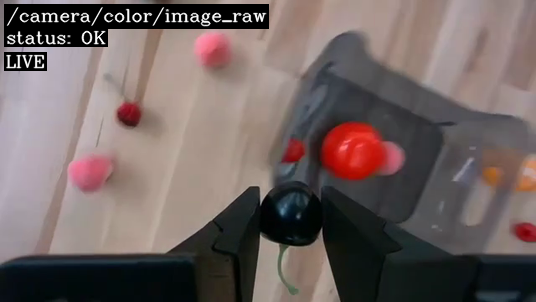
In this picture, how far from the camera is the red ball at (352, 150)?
9.5 inches.
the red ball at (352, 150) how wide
2.3 inches.
